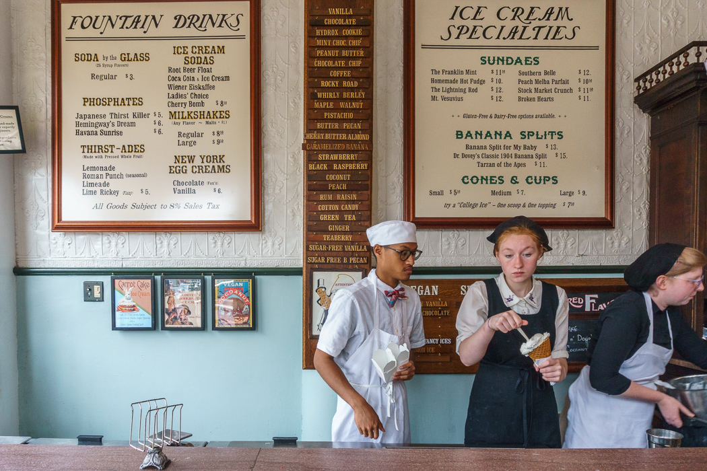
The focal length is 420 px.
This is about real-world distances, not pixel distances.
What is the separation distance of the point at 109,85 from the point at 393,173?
1983mm

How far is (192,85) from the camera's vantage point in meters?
2.82

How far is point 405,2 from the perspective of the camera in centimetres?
279

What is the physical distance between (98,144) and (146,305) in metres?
1.12

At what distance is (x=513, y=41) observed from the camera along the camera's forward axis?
111 inches

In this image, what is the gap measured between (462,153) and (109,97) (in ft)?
7.82

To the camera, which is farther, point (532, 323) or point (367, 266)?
point (367, 266)

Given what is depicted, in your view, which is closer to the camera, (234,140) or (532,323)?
(532,323)

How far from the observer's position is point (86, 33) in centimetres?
281

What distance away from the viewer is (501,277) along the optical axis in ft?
6.10

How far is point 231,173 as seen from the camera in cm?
282

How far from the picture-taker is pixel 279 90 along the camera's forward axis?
2834 millimetres

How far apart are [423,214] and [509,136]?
0.77 m

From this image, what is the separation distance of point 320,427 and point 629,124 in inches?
113

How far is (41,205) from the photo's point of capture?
2.85 meters

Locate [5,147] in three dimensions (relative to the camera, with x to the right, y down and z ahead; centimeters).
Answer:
(-218, -55, 265)

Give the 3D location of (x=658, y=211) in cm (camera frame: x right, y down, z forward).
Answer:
(198, -15, 274)

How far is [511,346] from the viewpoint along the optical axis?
1.81m

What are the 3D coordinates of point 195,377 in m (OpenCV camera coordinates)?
(-1.06, 0.95, 2.84)

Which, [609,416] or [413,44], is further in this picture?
[413,44]

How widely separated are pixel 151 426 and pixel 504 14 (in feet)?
11.1
